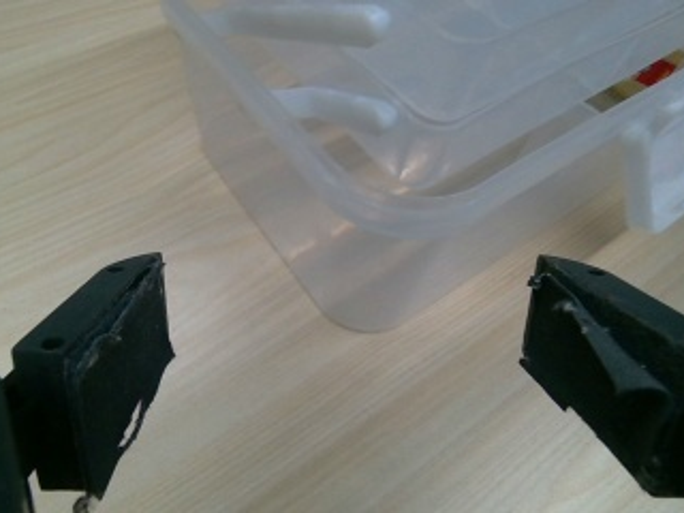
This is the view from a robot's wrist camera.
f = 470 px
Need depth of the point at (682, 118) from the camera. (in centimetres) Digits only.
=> 20.7
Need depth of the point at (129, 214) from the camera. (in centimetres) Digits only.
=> 25.1
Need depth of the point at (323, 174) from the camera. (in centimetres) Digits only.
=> 15.5
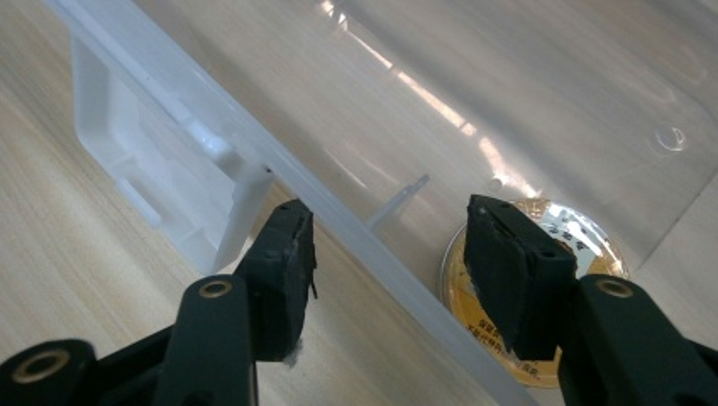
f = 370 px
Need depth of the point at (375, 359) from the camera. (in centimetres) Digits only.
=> 15.6
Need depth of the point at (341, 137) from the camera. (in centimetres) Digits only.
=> 17.8
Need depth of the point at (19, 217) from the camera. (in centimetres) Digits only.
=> 16.6
